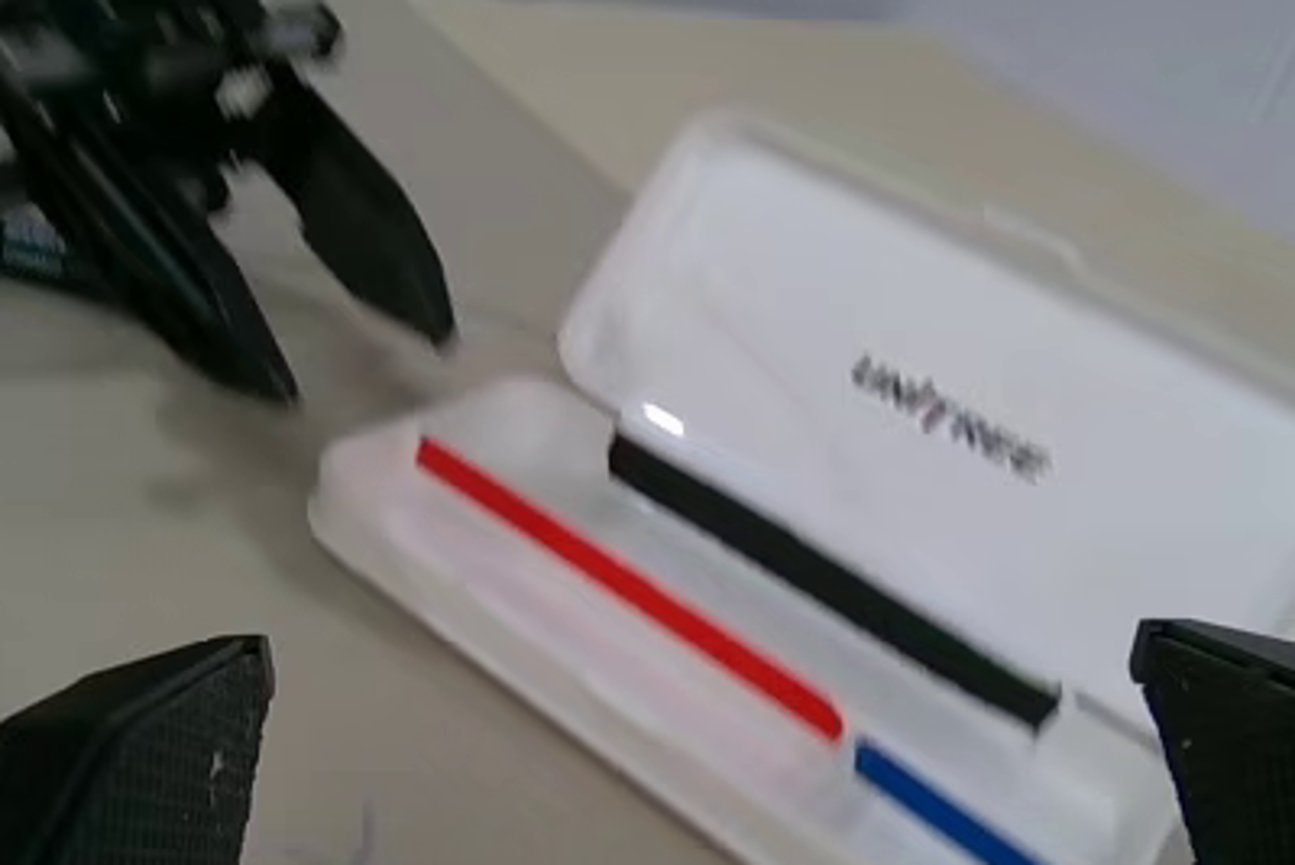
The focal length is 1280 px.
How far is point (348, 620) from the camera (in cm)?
28.4
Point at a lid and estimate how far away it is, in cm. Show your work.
Pixel: (898, 377)
Edge pixels: (879, 585), (1070, 247)
Size in pixels = sqrt((1070 - 879)^2 + (585 - 247)^2) = 388 px
Physical size ≈ 8.9 cm
Depth = focal length * physical size / size in pixels = 1280 * 8.9 / 388 = 29.4 cm
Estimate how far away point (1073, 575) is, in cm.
27.8
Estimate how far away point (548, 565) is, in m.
0.288
